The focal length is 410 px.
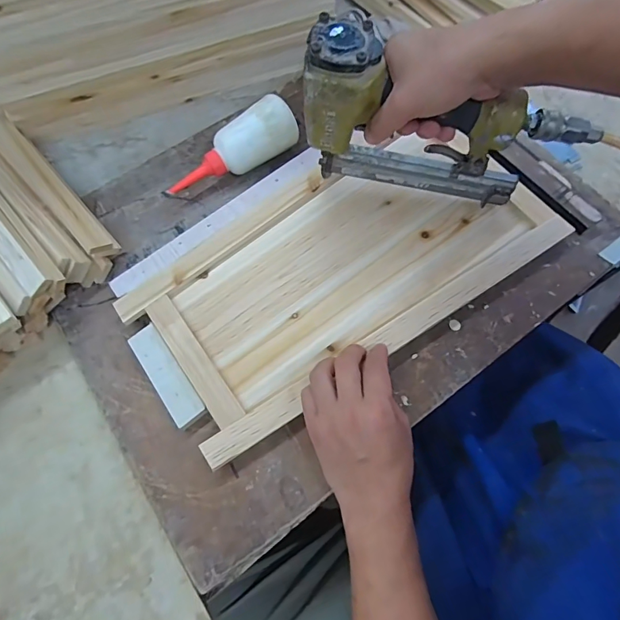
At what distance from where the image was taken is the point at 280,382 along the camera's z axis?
0.414 m

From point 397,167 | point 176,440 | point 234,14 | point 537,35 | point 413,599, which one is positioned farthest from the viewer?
point 234,14

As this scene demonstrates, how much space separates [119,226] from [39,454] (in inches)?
10.23

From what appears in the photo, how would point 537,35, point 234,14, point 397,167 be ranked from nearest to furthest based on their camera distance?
point 537,35 → point 397,167 → point 234,14

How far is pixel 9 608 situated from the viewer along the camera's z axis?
1.201ft

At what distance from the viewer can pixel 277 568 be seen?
19.56 inches

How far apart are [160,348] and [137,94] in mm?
344

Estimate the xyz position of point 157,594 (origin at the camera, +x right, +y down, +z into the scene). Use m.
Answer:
(-0.136, 0.253, 0.364)

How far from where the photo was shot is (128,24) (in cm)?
45.6

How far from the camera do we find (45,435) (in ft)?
1.367

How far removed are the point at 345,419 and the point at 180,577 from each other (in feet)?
0.701

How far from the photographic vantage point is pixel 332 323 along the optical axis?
0.433 metres

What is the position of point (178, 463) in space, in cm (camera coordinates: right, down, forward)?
(-12.7, 14.8, 39.2)

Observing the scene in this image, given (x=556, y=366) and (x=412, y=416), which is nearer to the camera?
(x=412, y=416)

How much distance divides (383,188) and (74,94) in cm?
39.6

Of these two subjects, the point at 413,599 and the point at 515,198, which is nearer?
the point at 413,599

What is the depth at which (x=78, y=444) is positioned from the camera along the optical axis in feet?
1.350

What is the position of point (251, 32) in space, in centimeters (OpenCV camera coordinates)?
(-7.4, -35.2, 51.9)

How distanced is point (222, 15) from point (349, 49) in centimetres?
26.2

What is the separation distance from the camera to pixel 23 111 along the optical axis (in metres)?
0.497

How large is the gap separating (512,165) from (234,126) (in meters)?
0.329

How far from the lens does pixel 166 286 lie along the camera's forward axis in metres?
0.443

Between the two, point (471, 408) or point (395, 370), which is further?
point (471, 408)
